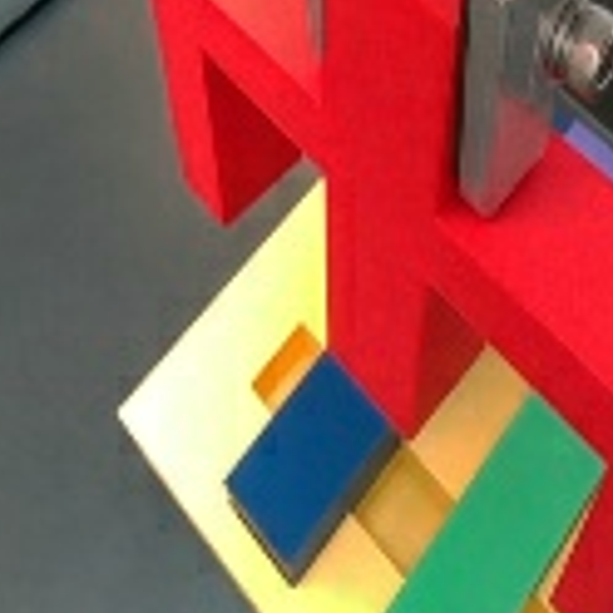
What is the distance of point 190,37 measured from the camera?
189mm

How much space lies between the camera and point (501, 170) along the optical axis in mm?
130

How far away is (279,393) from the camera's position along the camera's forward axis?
0.378 meters

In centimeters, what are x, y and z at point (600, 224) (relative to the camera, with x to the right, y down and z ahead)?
(5.5, -1.1, 13.8)

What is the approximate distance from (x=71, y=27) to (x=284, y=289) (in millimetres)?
232

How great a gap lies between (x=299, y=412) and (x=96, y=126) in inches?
9.09

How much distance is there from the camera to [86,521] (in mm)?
393

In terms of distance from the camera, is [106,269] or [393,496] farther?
[106,269]

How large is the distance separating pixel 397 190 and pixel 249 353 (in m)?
0.219

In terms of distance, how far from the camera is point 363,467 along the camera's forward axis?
31.1 cm

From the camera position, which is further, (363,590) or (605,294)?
(363,590)

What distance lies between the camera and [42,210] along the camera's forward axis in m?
0.458

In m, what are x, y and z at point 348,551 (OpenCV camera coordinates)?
(0.018, 0.076, 0.324)

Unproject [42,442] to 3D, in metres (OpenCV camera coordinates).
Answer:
(-0.134, 0.051, 0.409)

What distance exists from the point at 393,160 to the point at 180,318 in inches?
11.68

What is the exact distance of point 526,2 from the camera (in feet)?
0.344

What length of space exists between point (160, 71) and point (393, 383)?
13.46 inches

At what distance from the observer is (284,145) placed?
232 millimetres

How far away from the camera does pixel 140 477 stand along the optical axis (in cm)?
39.9

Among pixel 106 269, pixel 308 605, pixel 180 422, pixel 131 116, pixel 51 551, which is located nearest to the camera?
pixel 308 605

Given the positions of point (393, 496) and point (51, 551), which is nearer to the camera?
point (393, 496)

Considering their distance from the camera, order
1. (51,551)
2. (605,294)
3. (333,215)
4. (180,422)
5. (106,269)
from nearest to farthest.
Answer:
(605,294), (333,215), (180,422), (51,551), (106,269)

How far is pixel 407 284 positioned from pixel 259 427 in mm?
195
